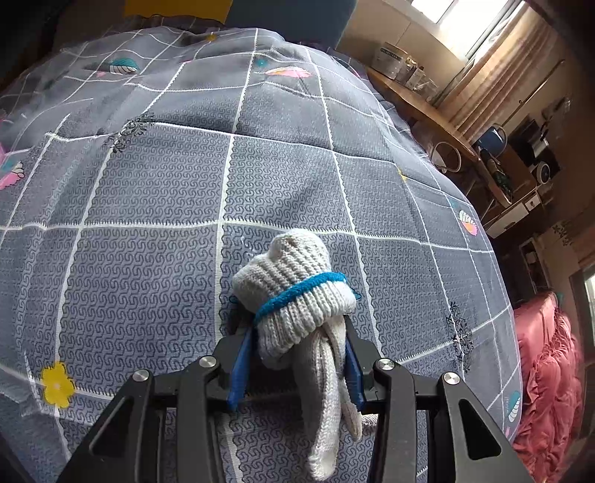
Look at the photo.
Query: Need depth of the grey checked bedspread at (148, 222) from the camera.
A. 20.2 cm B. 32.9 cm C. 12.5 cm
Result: C
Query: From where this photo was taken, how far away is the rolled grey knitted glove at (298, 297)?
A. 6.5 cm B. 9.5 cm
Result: B
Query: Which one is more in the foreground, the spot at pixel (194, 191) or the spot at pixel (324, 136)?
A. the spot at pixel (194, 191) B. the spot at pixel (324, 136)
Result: A
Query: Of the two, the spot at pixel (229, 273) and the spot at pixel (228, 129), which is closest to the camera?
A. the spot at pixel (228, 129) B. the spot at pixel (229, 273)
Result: B
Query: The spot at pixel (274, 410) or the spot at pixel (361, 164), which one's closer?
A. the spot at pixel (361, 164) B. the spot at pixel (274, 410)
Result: B
